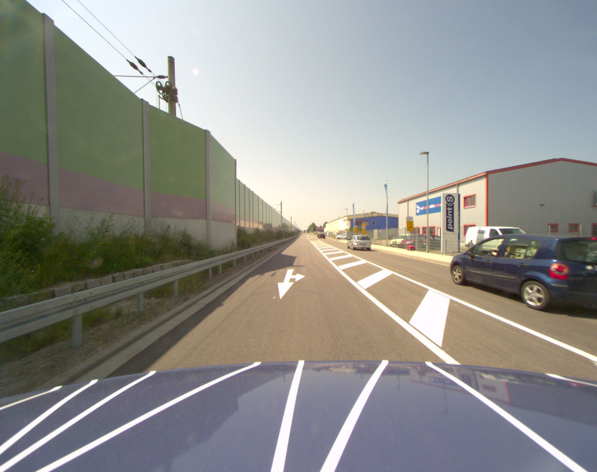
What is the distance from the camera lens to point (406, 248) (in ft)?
77.2

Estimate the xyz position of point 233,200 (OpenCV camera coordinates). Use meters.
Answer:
(-4.41, -2.39, 16.96)

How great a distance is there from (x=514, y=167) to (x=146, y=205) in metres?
30.9

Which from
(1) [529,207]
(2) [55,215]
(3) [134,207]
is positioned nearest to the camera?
(2) [55,215]

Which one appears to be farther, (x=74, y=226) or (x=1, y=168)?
(x=74, y=226)

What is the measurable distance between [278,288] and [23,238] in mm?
5720

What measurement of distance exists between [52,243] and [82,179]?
10.1 ft

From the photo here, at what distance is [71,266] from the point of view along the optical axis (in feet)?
18.2

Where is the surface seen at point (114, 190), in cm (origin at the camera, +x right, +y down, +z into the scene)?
(-606, -151, 830)

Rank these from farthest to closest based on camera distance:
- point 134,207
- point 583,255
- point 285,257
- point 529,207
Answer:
point 529,207
point 285,257
point 134,207
point 583,255

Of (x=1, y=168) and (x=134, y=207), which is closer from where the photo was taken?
(x=1, y=168)

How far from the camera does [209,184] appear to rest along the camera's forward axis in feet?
42.0

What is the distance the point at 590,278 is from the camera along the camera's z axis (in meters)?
3.95

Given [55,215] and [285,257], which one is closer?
[55,215]

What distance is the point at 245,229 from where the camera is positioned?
26618mm

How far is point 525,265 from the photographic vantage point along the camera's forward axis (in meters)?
5.61

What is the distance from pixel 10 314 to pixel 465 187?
110ft

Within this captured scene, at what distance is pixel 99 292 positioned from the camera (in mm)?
5584

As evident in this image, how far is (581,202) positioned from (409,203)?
20.2 meters

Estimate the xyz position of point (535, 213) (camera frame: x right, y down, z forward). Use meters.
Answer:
(23.15, -2.20, 23.86)

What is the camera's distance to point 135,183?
940 cm

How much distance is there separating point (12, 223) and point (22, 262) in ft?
2.59

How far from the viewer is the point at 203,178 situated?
490 inches
